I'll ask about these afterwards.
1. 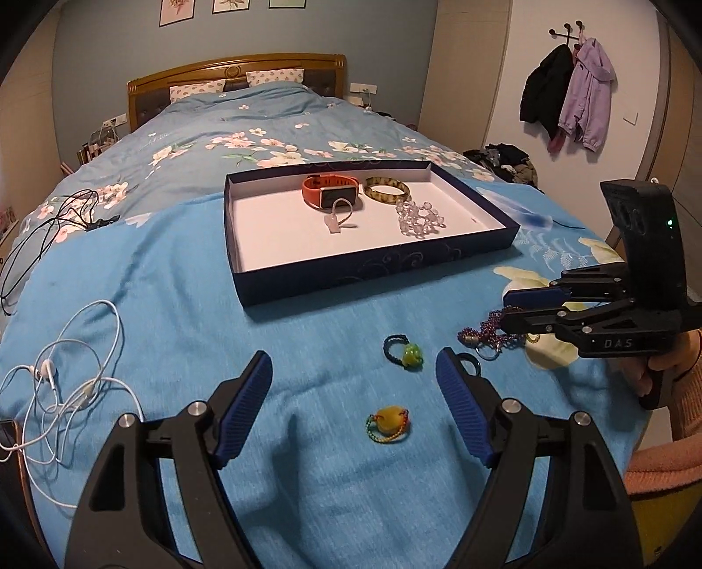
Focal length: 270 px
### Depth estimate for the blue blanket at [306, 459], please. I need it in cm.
11.4 centimetres

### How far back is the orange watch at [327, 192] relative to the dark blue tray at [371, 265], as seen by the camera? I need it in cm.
6.8 centimetres

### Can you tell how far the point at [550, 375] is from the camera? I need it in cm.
16.1 centimetres

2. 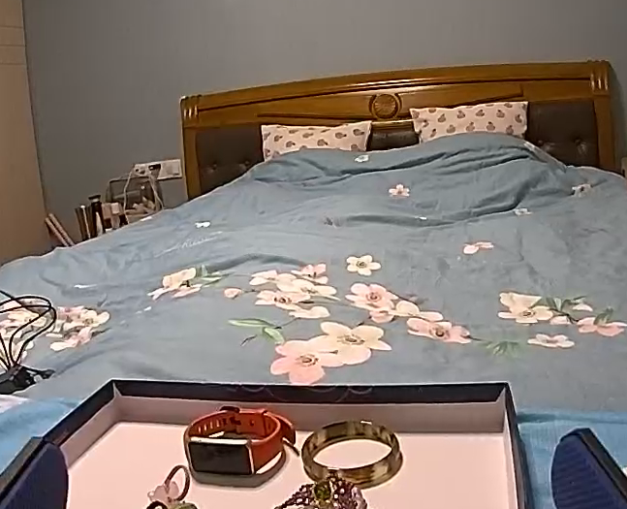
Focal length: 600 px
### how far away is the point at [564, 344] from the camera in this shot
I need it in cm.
68.8 centimetres

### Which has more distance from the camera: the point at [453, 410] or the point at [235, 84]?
the point at [235, 84]

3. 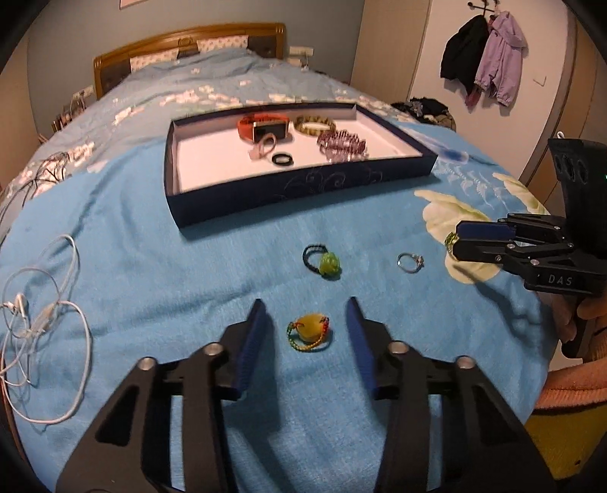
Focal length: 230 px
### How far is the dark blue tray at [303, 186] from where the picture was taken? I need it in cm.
19.3 centimetres

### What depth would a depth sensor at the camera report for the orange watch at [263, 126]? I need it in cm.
24.8 centimetres

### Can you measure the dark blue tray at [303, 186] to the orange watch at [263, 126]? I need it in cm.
11.6 centimetres

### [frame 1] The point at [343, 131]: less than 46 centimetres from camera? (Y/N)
N

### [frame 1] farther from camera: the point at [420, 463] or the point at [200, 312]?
the point at [200, 312]

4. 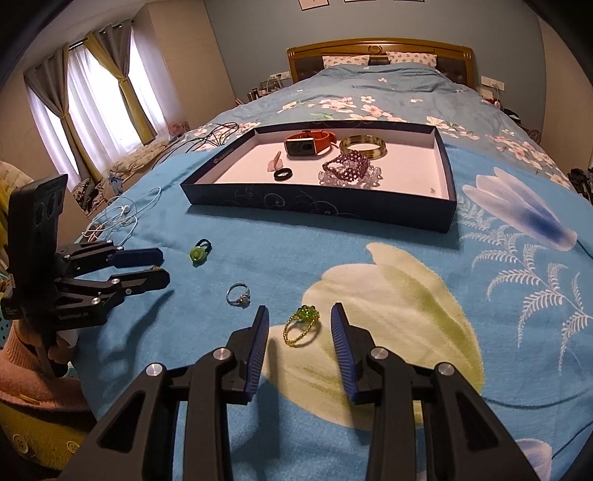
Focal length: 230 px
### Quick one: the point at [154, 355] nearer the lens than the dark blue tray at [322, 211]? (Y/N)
Y

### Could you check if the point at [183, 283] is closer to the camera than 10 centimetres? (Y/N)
N

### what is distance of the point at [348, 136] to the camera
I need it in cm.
29.5 centimetres

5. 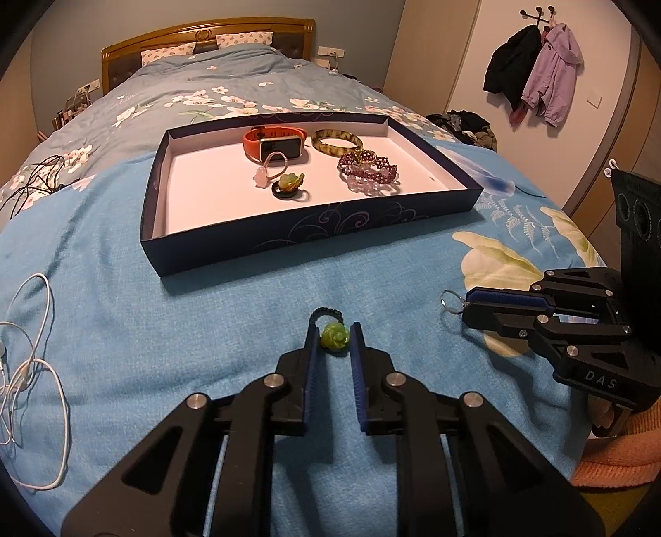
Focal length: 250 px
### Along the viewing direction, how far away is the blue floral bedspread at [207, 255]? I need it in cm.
14.2 centimetres

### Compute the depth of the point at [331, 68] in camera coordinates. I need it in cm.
184.1 centimetres

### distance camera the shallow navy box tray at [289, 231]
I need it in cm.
15.7 centimetres

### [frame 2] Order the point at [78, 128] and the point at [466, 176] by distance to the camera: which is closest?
the point at [466, 176]

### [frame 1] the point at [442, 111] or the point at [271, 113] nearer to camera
the point at [271, 113]

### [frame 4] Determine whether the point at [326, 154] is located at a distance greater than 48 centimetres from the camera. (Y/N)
N

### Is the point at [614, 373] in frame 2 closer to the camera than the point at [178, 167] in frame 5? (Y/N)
N

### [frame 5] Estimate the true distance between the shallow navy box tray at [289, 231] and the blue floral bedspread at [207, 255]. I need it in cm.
5.4 centimetres

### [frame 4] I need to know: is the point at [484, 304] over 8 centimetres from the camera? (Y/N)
Y

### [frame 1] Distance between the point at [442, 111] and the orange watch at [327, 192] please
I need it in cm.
243.2 centimetres

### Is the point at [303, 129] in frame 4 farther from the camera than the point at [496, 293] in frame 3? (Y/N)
Y

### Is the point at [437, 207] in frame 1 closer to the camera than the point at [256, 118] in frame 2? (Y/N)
Y

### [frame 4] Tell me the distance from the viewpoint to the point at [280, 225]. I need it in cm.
20.2 centimetres

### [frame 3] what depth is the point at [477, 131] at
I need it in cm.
117.6 centimetres

